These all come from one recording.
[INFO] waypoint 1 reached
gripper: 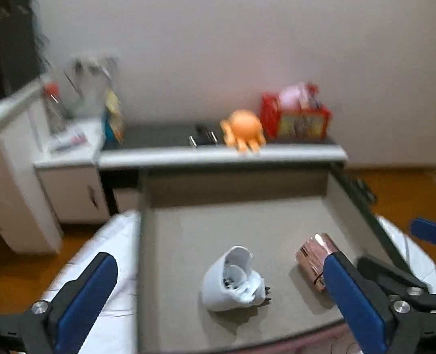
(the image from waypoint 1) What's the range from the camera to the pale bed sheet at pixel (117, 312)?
It's about 20.9 cm away.
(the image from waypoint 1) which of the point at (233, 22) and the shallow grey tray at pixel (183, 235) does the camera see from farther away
The point at (233, 22) is further away.
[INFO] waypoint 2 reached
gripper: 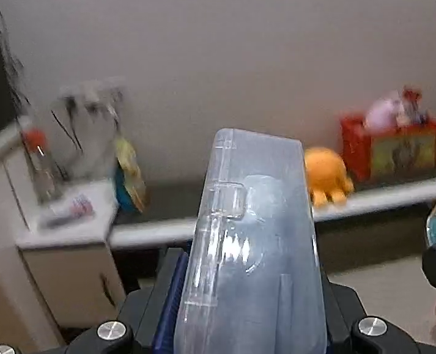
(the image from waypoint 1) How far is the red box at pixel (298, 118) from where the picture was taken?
That's 114.1 cm.
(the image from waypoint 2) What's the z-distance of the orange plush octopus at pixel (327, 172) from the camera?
Roughly 105.6 cm from the viewpoint.
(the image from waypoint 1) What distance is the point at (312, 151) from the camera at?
Roughly 112.5 cm from the viewpoint.
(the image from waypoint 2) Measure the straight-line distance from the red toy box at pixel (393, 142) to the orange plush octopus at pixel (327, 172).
approx 26.9 cm
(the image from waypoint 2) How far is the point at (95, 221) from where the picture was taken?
Roughly 108.1 cm from the viewpoint.
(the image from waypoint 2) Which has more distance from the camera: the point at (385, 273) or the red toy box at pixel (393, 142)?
That would be the red toy box at pixel (393, 142).
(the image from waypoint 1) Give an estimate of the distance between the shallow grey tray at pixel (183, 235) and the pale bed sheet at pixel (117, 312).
Just about 12.3 cm.
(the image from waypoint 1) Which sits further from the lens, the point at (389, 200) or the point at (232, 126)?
I think the point at (389, 200).
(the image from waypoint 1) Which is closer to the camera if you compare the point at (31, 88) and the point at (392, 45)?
The point at (31, 88) is closer.
